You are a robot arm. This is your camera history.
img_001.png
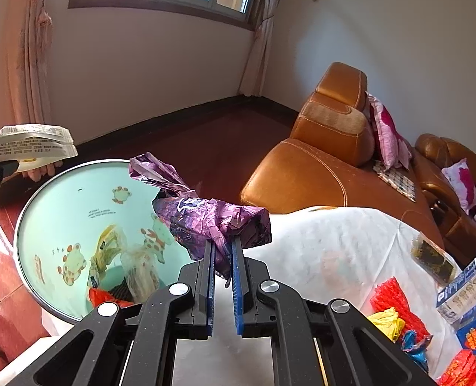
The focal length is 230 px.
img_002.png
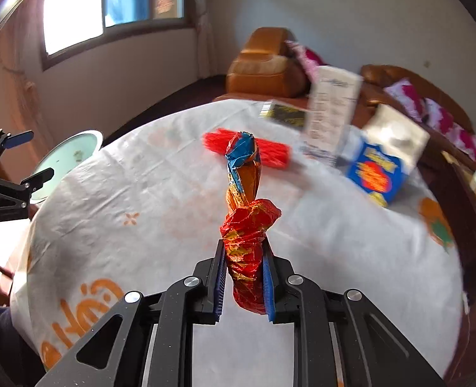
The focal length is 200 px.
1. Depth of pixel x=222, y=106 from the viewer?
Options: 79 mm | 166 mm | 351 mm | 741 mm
351 mm
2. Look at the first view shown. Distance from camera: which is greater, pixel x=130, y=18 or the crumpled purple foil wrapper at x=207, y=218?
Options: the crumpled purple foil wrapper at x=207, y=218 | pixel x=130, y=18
pixel x=130, y=18
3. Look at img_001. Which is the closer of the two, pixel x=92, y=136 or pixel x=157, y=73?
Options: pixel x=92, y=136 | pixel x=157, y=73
pixel x=92, y=136
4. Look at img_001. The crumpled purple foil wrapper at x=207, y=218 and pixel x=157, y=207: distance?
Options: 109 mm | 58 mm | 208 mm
58 mm
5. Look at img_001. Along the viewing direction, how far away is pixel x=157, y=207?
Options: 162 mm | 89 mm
162 mm
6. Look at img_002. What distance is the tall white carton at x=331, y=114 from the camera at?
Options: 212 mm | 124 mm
212 mm
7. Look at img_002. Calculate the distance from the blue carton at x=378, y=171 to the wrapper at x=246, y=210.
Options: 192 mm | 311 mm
192 mm
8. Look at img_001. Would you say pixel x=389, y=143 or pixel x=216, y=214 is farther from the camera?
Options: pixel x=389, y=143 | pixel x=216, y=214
pixel x=389, y=143
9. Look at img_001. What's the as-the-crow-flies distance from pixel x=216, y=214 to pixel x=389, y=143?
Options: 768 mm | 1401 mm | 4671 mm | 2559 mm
1401 mm
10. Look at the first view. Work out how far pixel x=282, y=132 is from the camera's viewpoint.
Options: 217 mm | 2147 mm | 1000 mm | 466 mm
2147 mm
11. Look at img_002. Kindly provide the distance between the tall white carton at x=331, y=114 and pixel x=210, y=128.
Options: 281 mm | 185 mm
185 mm
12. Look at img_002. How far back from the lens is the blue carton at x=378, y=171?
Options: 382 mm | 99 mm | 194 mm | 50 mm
194 mm
